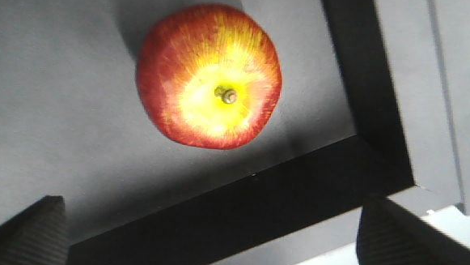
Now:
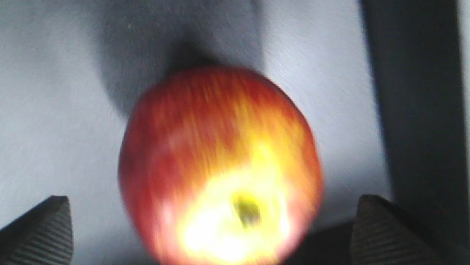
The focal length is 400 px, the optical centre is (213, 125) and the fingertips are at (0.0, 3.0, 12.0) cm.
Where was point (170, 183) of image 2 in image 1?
[172, 70]
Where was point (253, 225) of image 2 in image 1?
[232, 102]
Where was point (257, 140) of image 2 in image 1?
[231, 39]
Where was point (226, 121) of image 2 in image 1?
[209, 27]
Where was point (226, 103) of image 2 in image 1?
[208, 16]
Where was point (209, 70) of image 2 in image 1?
[198, 5]
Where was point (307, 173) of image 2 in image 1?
[269, 66]
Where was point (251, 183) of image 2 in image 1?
[228, 69]
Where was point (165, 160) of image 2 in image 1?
[168, 54]
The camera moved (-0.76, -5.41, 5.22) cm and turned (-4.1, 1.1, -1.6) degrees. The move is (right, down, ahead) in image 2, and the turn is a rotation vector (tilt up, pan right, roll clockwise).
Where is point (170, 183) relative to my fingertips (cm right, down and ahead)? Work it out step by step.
Same point in image 1: (172, 70)
Lens distortion: small
Corrected for the turn = (172, 70) rotated by (4.1, -1.1, 1.6) degrees = (166, 39)
Parallax in y = 39 - 183 = -144 px
Pixels from centre = 39 - 125 = -86 px
Depth = (focal length * move down - pixels from centre * move ahead) / parallax = (400 * (-5.41) - (-86) * 5.22) / (-144) = (-2164 - (-448.92)) / (-144) = -1715.08 / (-144) = 11.9 cm
Right of the camera = (x - centre x) * depth / focal length = (170 - 213) * 11.9 / 400 = -1.3 cm
Down from the camera = (y - centre y) * depth / focal length = (183 - 125) * 11.9 / 400 = 1.7 cm
From the fingertips = (right, down, depth) - fingertips = (-1.3, 1.7, 11.9) - (0.0, 3.0, 12.0) = (-1.3, -1.3, -0.1) cm
Between the fingers? maybe
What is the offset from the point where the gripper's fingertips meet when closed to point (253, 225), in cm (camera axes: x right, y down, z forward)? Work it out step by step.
Same point in image 1: (232, 102)
Lens distortion: small
Corrected for the turn = (232, 102) rotated by (4.1, -1.1, 1.6) degrees = (225, 74)
Parallax in y = 74 - 225 = -151 px
Pixels from centre = 74 - 125 = -51 px
Depth = (focal length * move down - pixels from centre * move ahead) / parallax = (400 * (-5.41) - (-51) * 5.22) / (-151) = (-2164 - (-266.22)) / (-151) = -1897.78 / (-151) = 12.6 cm
Right of the camera = (x - centre x) * depth / focal length = (253 - 213) * 12.6 / 400 = 1.3 cm
Down from the camera = (y - centre y) * depth / focal length = (225 - 125) * 12.6 / 400 = 3.1 cm
From the fingertips = (right, down, depth) - fingertips = (1.3, 3.1, 12.6) - (0.0, 3.0, 12.0) = (1.3, 0.1, 0.6) cm
Between the fingers? yes
